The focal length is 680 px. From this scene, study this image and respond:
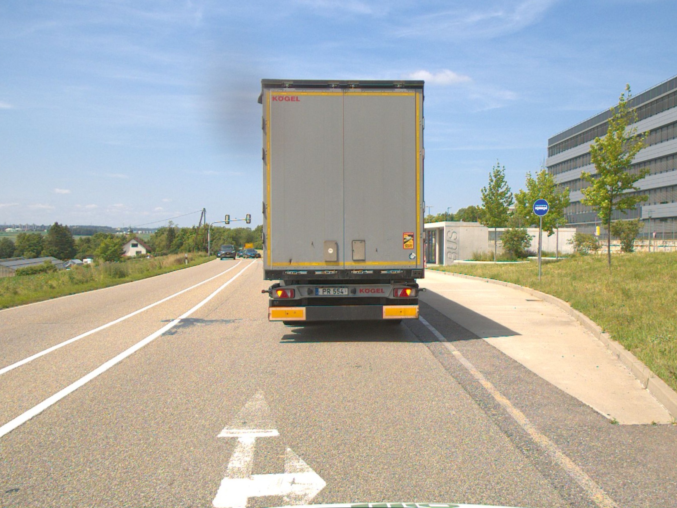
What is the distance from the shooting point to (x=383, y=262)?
10.4 metres

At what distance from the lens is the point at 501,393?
7069mm

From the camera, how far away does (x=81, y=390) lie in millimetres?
7407

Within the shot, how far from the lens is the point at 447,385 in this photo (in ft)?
24.7

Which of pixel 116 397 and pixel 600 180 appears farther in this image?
pixel 600 180

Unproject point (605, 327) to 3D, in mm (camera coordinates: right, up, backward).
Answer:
(4464, -1178, -11260)

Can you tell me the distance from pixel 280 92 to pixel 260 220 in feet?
6.17

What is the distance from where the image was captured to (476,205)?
42.9 m

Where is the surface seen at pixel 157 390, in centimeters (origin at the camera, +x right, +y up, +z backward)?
(-192, -138, -735)

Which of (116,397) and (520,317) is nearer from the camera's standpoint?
(116,397)

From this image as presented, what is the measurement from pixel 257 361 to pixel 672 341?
5.47m

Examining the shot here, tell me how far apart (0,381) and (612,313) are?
1019 centimetres

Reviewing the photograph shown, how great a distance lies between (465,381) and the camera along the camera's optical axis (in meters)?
7.83

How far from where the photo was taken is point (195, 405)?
6755mm

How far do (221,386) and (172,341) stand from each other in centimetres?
382

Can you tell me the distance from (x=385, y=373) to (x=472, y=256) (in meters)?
36.9

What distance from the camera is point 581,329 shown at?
12573 mm

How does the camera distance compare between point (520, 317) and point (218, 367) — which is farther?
point (520, 317)

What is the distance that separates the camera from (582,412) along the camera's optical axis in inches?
250

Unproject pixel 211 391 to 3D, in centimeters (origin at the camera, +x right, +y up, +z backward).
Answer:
(-135, -140, -735)

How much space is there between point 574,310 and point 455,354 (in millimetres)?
6315

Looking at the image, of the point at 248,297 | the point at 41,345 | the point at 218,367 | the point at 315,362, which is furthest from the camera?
the point at 248,297

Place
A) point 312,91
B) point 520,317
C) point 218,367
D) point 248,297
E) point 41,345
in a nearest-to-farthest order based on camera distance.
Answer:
point 218,367
point 312,91
point 41,345
point 520,317
point 248,297
